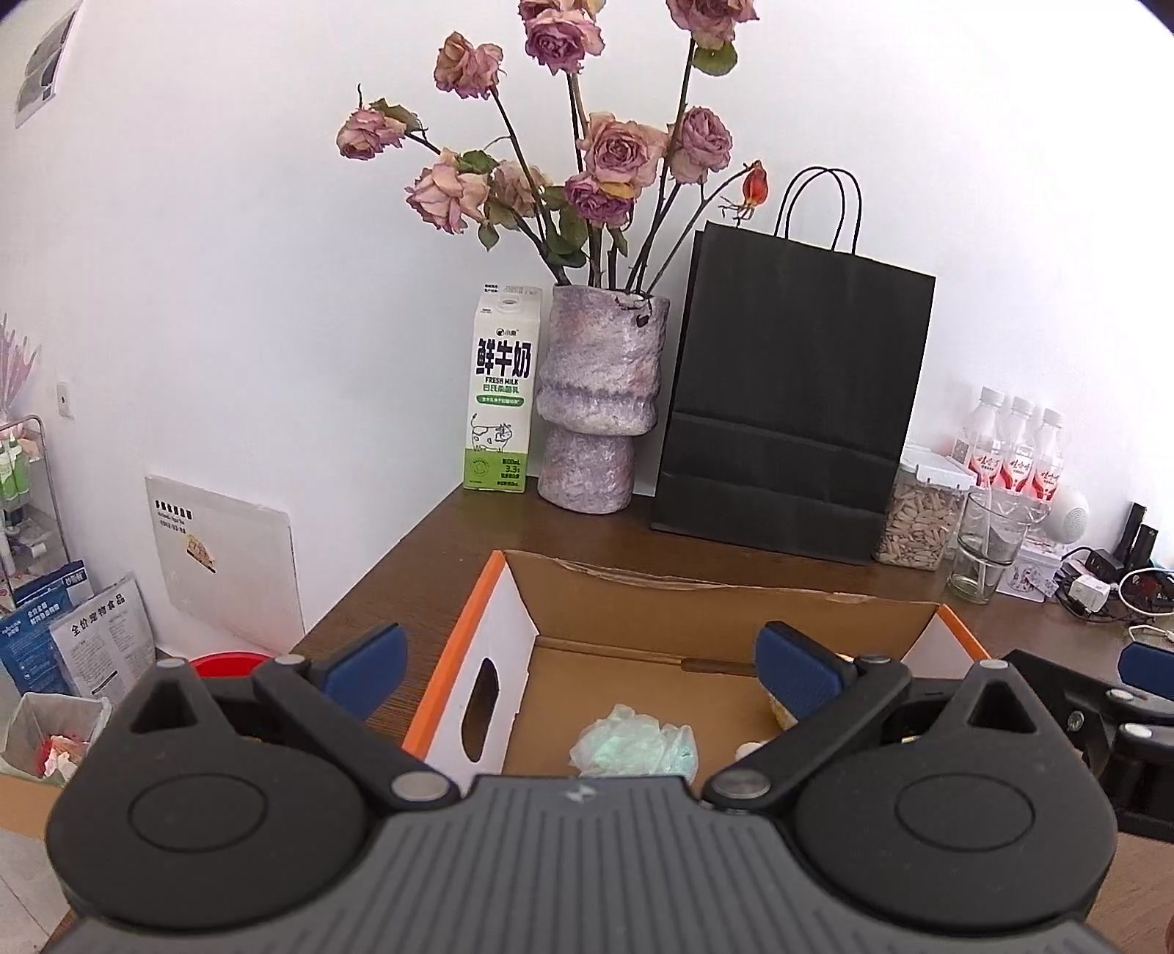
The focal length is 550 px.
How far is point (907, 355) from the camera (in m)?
0.47
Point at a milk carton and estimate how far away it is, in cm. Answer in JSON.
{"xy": [507, 319], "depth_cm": 56.2}
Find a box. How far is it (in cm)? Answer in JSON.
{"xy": [552, 641], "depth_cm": 37.0}
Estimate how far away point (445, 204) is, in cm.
40.8
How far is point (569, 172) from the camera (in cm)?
57.6
